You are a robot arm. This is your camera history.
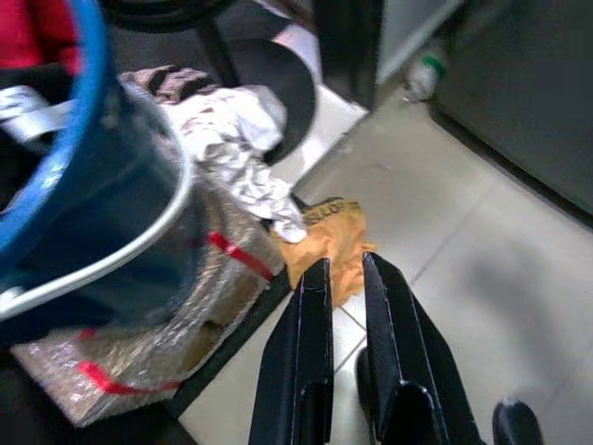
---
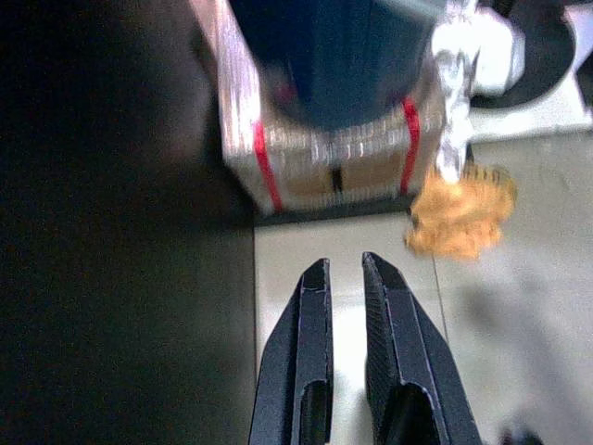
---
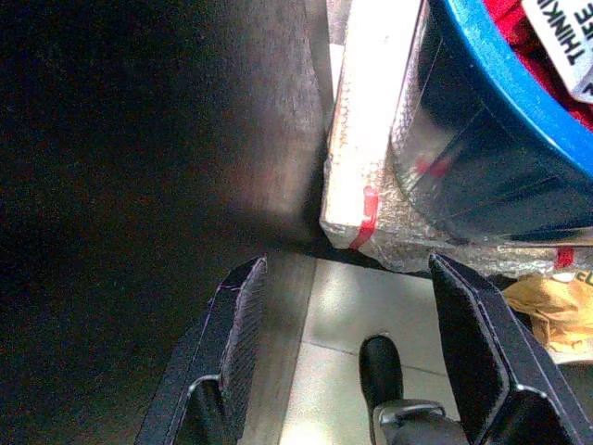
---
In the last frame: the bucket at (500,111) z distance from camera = 13.5 centimeters.
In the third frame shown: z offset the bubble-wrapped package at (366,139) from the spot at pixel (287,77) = 14.7 centimeters.
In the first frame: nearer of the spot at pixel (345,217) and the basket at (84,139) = The basket at (84,139).
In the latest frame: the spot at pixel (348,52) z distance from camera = 43.3 centimeters.
